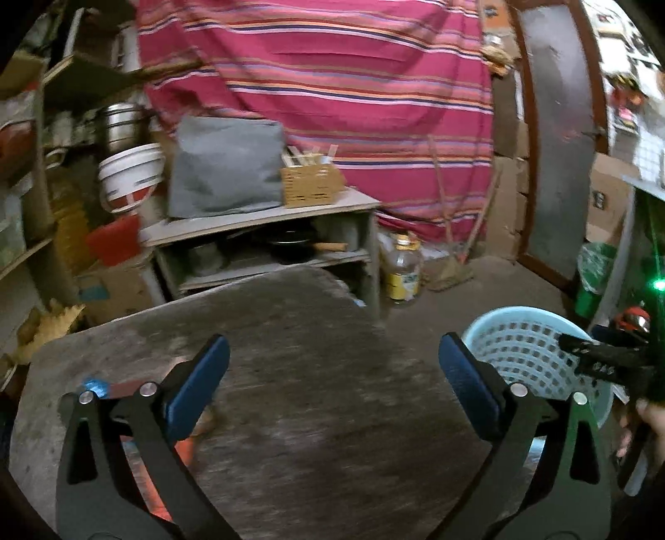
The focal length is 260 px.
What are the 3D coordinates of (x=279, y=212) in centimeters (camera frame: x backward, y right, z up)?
(-76.1, -16.1, 16.0)

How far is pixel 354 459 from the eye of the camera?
0.591 ft

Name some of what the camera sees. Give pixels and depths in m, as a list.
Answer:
- grey cushion [227,170]: 0.740 m
- white bucket [129,175]: 0.690 m
- woven box [312,183]: 0.770 m
- striped red cloth [333,83]: 0.933 m
- low shelf [266,216]: 0.739 m

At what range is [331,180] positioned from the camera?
781 millimetres

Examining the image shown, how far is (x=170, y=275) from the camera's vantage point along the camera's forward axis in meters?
0.748

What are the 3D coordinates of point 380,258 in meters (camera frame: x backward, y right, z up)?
(-1.204, 0.228, 0.030)

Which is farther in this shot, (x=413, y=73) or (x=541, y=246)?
(x=541, y=246)

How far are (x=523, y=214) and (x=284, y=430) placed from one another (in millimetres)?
1716

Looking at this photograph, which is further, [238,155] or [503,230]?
[503,230]

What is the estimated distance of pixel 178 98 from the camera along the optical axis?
0.805 meters

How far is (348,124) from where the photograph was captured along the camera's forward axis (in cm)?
101.9

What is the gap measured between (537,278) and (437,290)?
0.743m

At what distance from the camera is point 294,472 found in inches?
6.72

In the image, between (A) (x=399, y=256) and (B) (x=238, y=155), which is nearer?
(B) (x=238, y=155)

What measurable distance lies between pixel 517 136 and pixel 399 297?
126.8cm

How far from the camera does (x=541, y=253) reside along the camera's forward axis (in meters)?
1.221

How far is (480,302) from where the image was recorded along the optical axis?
113.7 centimetres

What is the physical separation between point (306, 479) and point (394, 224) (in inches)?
49.22
